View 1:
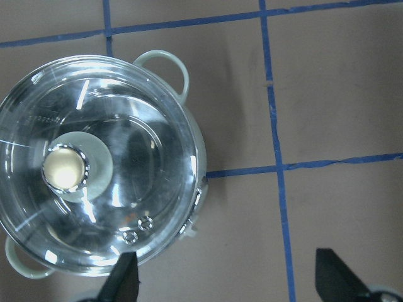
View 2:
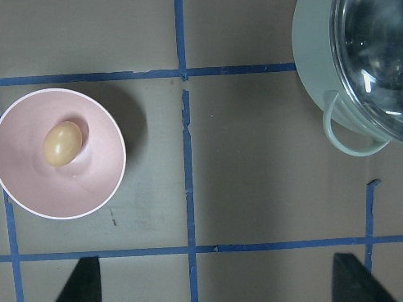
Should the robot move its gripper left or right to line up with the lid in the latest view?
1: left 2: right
2
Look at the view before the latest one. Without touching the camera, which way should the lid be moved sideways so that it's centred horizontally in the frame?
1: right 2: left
1
